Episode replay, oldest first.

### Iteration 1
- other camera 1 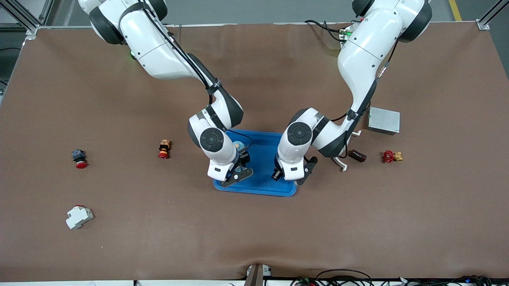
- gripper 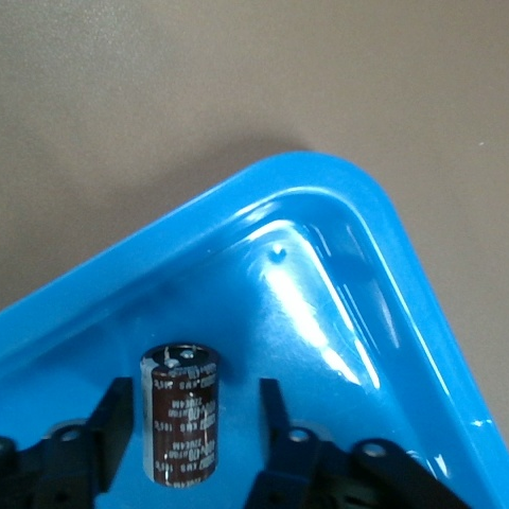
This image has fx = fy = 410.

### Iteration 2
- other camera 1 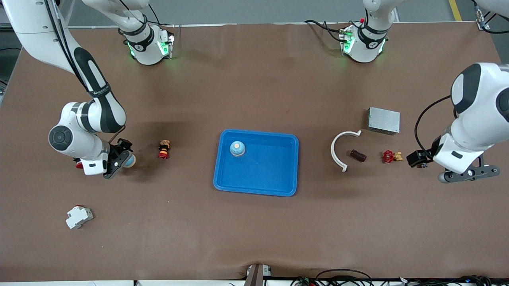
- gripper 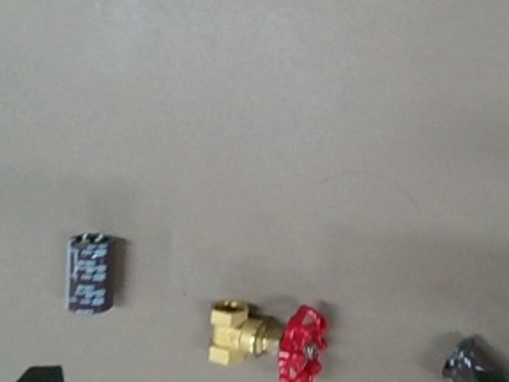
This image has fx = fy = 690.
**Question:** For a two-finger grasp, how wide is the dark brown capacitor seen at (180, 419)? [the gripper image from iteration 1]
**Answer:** 2.7 centimeters.

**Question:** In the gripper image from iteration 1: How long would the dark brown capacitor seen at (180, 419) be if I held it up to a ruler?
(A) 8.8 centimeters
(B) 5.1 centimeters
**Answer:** B

